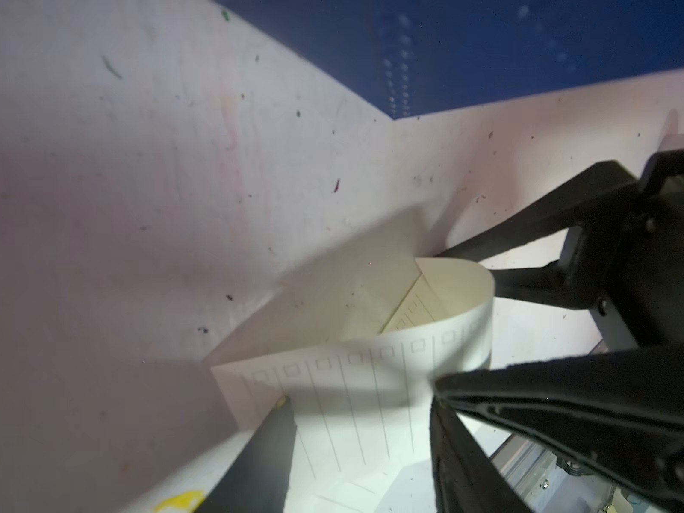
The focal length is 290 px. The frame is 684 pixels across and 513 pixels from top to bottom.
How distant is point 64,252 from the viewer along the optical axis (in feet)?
0.217

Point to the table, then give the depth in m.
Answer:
(124, 199), 0.069 m

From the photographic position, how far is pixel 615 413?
0.077 meters

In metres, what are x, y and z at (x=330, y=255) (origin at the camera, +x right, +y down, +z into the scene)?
(-0.004, 0.000, 0.101)

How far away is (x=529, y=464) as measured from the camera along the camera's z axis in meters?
0.269

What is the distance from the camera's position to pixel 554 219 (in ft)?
0.372

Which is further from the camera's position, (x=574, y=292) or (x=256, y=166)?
(x=574, y=292)

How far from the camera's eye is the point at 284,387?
0.099 metres

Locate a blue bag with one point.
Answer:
[524, 52]

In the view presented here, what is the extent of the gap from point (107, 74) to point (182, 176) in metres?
0.023

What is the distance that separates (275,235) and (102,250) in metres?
0.041

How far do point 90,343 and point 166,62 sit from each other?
64mm

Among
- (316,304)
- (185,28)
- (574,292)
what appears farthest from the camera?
(574,292)

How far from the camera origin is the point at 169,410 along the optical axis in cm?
8.5

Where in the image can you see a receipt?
[368,369]

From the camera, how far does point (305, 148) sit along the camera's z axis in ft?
0.288

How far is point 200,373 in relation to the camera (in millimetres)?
88

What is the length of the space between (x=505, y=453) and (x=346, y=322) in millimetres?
228

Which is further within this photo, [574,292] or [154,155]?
[574,292]

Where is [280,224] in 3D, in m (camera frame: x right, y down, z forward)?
(-0.019, -0.009, 0.090)
